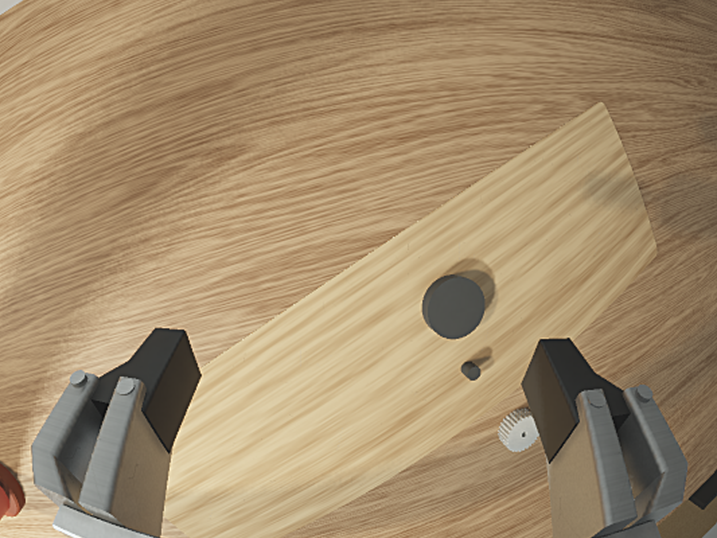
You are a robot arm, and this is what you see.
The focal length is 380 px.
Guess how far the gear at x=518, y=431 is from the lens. 0.362 meters from the camera.
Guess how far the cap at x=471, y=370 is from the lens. 0.340 meters from the camera.
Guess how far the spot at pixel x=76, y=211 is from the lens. 0.272 meters from the camera.
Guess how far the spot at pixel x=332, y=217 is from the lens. 0.315 meters from the camera.
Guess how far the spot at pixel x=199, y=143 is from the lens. 0.286 meters from the camera.
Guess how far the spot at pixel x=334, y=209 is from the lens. 0.314 meters from the camera.
